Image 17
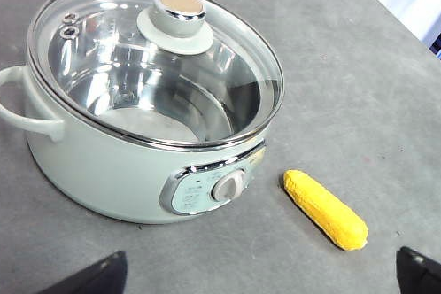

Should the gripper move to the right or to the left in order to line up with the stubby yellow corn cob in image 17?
right
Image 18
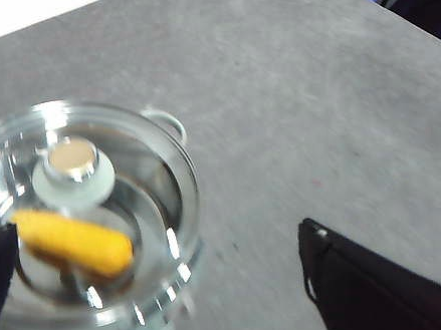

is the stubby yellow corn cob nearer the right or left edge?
left
